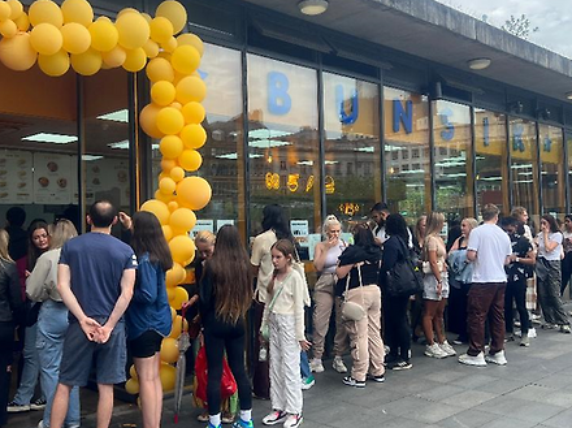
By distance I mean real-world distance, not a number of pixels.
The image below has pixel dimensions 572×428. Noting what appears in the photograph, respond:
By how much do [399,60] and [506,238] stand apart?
3188 millimetres

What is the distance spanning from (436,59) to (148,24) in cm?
538

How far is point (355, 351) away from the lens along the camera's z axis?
6295 mm

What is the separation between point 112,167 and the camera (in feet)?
22.4

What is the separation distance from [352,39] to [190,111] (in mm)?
3447

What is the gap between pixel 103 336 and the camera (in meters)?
4.29

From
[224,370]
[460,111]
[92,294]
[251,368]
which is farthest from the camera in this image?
[460,111]

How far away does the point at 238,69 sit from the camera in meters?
6.86

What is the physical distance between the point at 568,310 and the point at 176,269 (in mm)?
8619

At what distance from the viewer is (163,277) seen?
4.77 m

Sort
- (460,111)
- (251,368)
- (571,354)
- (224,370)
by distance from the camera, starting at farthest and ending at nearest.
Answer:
(460,111)
(571,354)
(251,368)
(224,370)

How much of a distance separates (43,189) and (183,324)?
4016 mm

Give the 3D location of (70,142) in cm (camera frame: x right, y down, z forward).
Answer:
(-286, -95, 830)

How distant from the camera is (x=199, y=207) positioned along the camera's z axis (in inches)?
218

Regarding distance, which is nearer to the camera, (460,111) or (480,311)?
(480,311)

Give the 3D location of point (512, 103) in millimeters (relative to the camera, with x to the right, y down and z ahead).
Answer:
(4091, -1995, 11378)

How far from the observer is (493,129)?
11023 mm

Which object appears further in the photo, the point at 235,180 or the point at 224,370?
the point at 235,180

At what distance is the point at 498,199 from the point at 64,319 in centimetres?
834

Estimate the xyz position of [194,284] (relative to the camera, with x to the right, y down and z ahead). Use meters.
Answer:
(-0.88, 0.67, 6.05)

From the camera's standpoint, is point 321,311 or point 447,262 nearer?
point 321,311

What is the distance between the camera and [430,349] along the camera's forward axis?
765cm

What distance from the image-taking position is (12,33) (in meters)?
4.52
